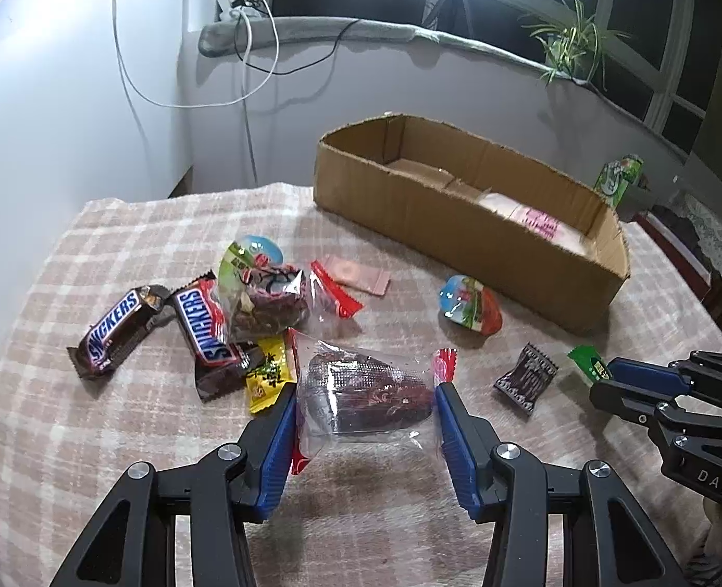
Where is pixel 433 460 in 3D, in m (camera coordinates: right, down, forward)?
(0.034, 0.079, 0.135)

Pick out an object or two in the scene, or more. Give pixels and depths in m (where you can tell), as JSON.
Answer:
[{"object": "pale pink flat packet", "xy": [356, 273], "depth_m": 0.216}, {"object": "yellow sachet", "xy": [266, 374], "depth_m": 0.154}, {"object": "potted green plant", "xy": [573, 39]}]

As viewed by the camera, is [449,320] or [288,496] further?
[449,320]

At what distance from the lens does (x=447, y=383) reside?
11.2 cm

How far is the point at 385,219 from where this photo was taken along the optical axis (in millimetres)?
241

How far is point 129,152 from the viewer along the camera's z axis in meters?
0.356

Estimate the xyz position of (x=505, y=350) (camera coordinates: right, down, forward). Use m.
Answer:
(0.093, 0.036, 0.189)

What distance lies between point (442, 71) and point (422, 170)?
39.0 centimetres

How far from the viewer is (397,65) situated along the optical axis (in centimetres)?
52.9

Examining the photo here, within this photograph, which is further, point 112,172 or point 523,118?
point 523,118

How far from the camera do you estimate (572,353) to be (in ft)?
0.525

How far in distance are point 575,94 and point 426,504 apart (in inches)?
35.39

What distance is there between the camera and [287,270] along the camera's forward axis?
0.585 ft

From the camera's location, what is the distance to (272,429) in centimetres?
8.7

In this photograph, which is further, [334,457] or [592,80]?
[592,80]

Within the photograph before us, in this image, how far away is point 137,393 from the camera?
0.454 ft

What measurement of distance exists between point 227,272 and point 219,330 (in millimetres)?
46

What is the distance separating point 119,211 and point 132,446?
0.793 feet
